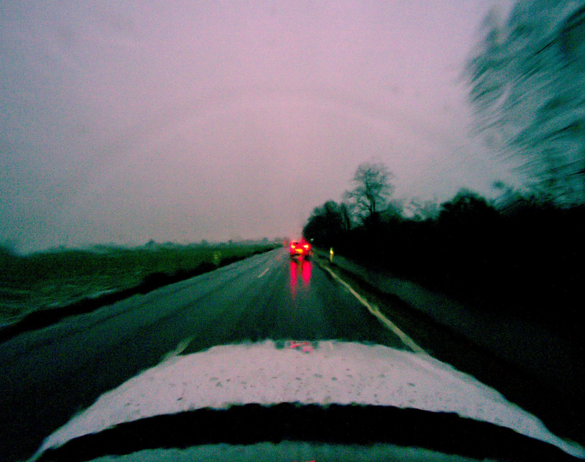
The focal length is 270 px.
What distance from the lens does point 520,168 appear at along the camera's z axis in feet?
27.6

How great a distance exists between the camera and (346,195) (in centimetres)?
3911

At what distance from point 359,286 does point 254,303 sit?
4.01m

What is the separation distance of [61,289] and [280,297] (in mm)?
17162

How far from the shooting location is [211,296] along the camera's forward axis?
26.4ft

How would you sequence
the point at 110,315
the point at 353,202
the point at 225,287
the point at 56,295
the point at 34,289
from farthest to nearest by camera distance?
the point at 353,202
the point at 34,289
the point at 56,295
the point at 225,287
the point at 110,315

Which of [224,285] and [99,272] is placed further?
[99,272]

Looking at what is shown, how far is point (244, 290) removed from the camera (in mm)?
8663

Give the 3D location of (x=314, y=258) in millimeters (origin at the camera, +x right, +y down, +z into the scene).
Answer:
(1986, 2311, 22722)

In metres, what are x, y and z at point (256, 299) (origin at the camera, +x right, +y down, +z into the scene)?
(-0.93, 1.80, 7.11)

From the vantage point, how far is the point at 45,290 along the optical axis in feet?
53.9

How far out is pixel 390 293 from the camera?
8207 mm

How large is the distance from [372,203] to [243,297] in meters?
35.3

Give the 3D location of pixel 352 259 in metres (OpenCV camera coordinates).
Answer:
(5.54, 2.59, 24.34)

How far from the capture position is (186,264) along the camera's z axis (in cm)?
3413

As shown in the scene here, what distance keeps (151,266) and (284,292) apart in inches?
1269

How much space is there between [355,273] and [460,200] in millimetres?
45937

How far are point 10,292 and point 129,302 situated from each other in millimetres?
14926

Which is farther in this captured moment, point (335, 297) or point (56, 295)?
point (56, 295)

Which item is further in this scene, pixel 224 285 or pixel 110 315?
pixel 224 285

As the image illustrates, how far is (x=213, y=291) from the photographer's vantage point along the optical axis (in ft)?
28.1

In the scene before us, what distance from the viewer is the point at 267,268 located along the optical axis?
51.6 feet

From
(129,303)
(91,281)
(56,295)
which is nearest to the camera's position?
(129,303)
